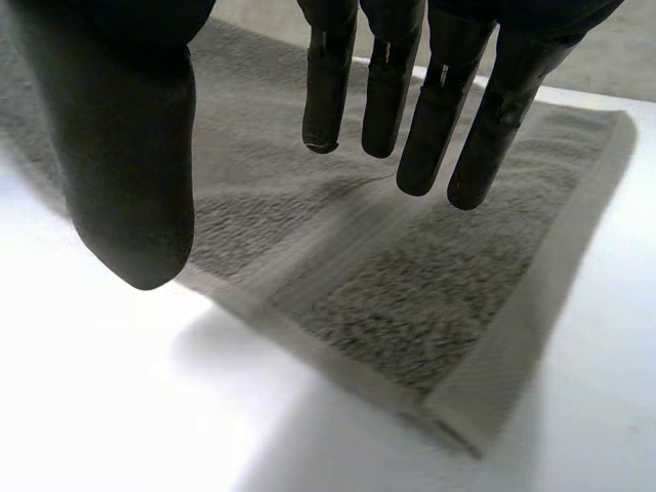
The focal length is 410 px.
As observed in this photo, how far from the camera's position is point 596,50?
0.505 m

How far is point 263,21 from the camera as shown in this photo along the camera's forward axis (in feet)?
2.329

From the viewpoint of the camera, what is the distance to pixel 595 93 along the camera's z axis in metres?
0.523

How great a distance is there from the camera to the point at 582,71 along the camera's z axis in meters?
0.521

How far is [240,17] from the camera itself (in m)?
0.729

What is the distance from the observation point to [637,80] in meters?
0.499
